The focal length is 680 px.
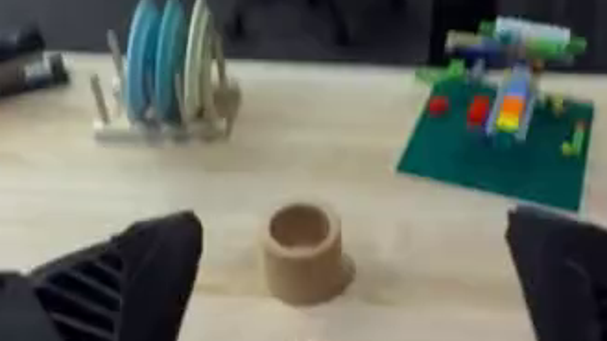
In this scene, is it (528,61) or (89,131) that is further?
(89,131)

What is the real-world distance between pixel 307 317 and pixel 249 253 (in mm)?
79

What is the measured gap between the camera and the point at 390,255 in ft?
1.742

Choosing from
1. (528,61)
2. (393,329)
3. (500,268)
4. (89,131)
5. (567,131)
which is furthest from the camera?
(89,131)

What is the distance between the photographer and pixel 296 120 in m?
0.663

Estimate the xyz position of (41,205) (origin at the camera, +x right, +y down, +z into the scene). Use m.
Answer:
(-0.223, 0.030, 0.594)

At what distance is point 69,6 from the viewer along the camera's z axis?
2264mm

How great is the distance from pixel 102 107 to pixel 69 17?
171.5 cm

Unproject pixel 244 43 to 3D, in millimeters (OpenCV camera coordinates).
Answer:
(-187, -409, 2186)

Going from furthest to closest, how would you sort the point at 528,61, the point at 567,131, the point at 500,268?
the point at 567,131 > the point at 528,61 > the point at 500,268

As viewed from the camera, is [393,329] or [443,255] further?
[443,255]

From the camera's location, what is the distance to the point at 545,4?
2.196 m

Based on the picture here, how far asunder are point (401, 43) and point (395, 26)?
0.105m

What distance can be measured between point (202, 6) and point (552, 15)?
1821 millimetres

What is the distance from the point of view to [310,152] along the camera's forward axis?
0.627 meters

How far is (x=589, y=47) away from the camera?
2003 millimetres

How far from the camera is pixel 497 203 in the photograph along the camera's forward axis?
56.5cm

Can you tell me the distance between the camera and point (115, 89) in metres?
0.701

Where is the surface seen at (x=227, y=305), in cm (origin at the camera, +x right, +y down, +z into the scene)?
(-5.5, 10.0, 50.5)

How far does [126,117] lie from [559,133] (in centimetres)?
41.7

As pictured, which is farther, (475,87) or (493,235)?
(475,87)

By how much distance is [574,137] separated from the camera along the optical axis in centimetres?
61.5

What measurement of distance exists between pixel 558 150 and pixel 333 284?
26.2 cm
